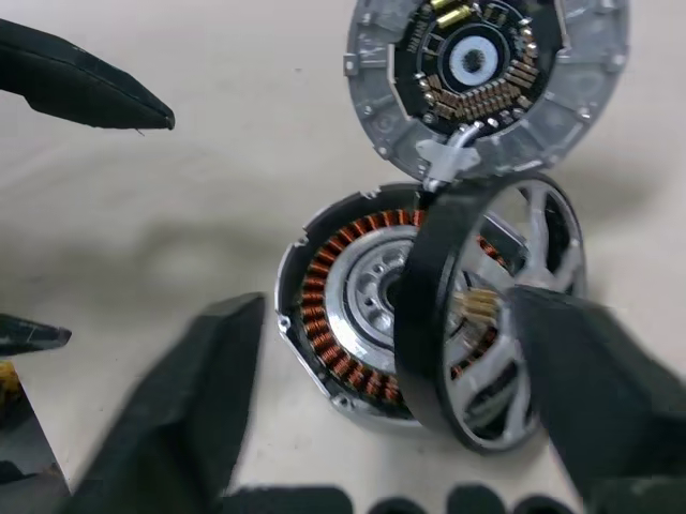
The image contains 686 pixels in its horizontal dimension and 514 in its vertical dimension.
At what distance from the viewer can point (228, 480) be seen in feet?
0.24

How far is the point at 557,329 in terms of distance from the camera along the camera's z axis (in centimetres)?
8.2

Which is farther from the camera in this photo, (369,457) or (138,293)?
(138,293)

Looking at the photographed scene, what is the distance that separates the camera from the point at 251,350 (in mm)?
93

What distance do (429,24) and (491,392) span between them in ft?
0.39

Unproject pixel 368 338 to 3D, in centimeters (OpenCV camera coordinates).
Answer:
(1.0, 2.8, 14.9)

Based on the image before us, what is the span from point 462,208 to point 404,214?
0.06 metres

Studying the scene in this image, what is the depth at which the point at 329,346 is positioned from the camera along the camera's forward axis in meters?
0.15

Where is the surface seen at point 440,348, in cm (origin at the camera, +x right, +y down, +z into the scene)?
(2.4, 2.1, 10.0)

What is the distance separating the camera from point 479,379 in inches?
4.93

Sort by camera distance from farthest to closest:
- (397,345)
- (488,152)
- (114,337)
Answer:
1. (114,337)
2. (488,152)
3. (397,345)

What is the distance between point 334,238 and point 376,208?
0.066ft

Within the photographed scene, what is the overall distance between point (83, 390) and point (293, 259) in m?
0.10

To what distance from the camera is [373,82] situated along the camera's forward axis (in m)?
0.14

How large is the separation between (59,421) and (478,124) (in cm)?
19.3

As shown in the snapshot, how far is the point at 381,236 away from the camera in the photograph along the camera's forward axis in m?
0.16

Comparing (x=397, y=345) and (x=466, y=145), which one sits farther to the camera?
(x=466, y=145)

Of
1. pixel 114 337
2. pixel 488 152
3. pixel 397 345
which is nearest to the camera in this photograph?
pixel 397 345

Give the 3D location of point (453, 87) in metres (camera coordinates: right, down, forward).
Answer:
(0.039, -0.057, 0.140)

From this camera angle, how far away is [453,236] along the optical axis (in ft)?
0.33

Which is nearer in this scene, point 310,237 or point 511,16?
point 511,16

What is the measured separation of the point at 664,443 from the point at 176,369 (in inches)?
2.93

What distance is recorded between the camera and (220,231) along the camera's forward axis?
0.20 metres
